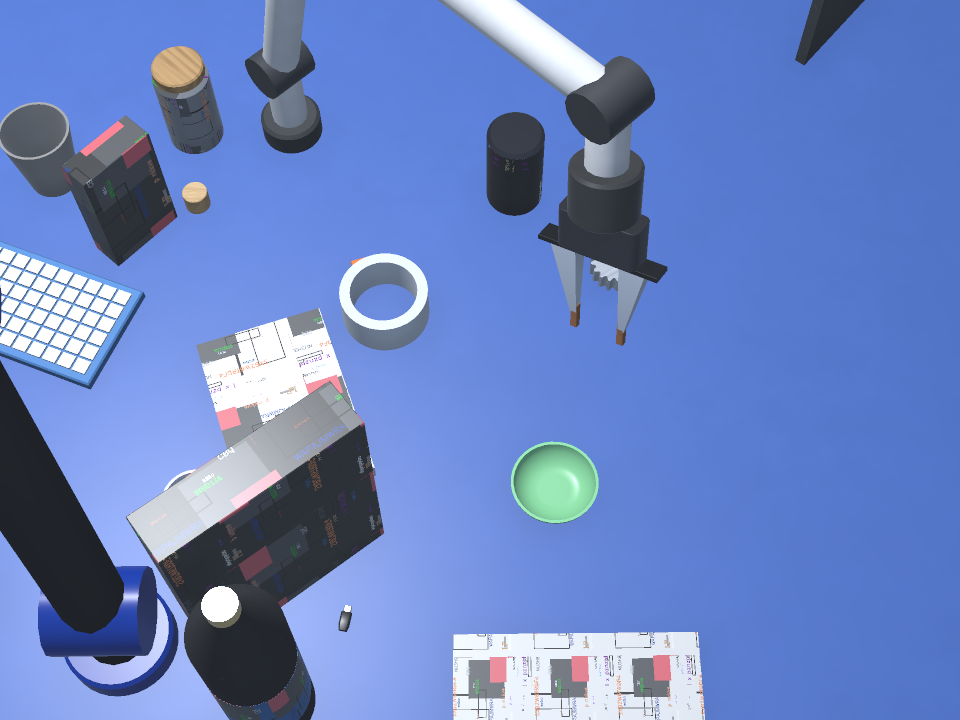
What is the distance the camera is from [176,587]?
4.108ft

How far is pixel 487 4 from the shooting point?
1251 millimetres

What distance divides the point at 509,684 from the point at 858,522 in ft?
1.367

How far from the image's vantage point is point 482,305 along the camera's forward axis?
1627 millimetres

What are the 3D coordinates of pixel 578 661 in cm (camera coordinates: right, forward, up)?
(9.8, 140.2, -30.0)

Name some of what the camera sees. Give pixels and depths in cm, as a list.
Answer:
- jar (187, 99): 163.1 cm
- cylinder (196, 197): 166.8 cm

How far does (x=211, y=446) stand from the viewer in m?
1.546

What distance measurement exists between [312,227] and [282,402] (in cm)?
24.4

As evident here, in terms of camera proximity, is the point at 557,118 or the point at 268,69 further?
the point at 557,118

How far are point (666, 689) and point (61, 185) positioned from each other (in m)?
0.915

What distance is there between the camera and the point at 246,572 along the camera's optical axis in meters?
1.331

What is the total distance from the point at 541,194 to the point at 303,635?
1.959 ft

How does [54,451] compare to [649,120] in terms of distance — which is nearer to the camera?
[54,451]

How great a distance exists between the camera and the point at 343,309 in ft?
5.156

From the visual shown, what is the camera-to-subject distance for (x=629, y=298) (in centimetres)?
139.4

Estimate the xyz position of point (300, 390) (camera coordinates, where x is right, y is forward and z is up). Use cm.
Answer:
(-19.8, 155.4, -3.4)

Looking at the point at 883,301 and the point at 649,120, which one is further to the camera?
the point at 649,120

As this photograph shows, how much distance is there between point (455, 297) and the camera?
5.356ft
